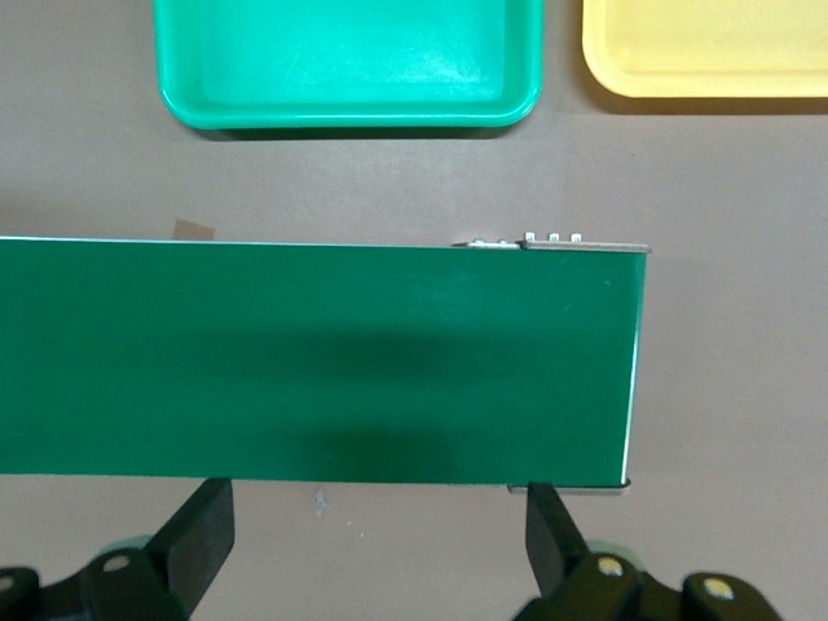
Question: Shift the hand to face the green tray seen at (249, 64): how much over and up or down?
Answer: Move 105 mm left and 211 mm up to align with the green tray seen at (249, 64).

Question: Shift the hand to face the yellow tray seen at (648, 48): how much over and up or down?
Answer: Move 174 mm right and 221 mm up to align with the yellow tray seen at (648, 48).

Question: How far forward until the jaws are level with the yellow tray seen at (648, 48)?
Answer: Around 207 mm to go.

